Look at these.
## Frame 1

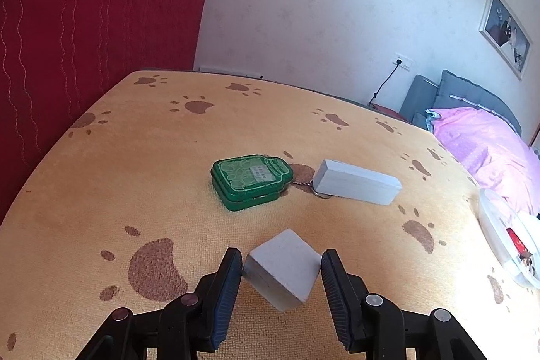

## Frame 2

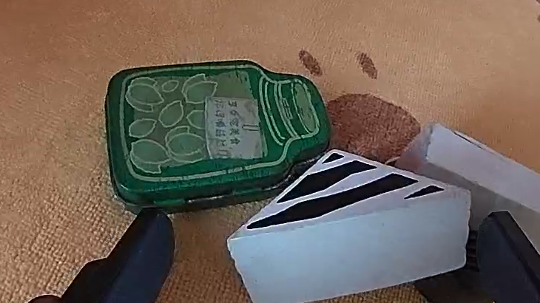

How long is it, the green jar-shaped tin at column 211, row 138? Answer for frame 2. 6.4 centimeters
